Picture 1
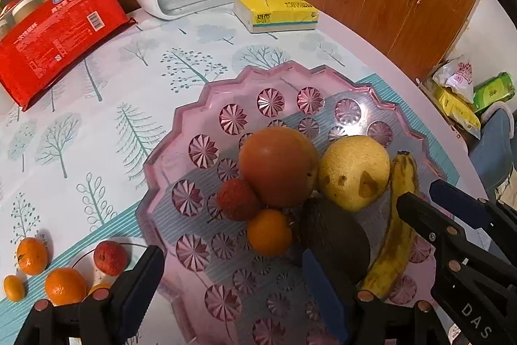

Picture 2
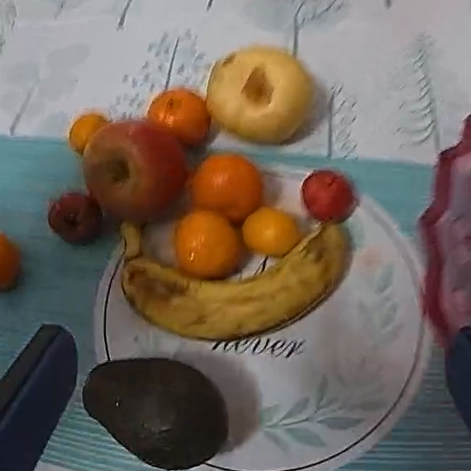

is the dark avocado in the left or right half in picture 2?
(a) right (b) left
(b)
